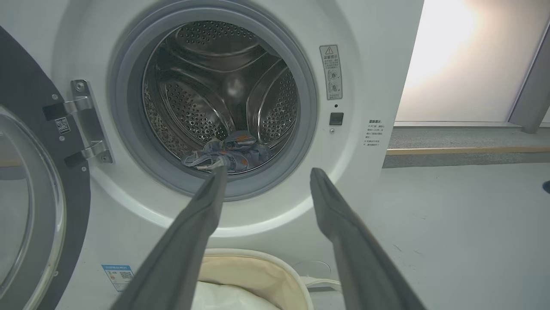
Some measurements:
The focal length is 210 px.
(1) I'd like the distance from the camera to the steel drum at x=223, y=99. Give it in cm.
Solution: 68.5 cm.
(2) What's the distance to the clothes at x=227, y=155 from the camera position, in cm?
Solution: 51.6 cm.
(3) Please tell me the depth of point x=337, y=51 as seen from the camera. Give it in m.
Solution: 0.310 m.
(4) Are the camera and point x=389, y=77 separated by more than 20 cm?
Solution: Yep.
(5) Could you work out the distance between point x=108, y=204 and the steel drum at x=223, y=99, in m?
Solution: 0.422 m.
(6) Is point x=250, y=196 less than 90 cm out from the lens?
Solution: Yep.
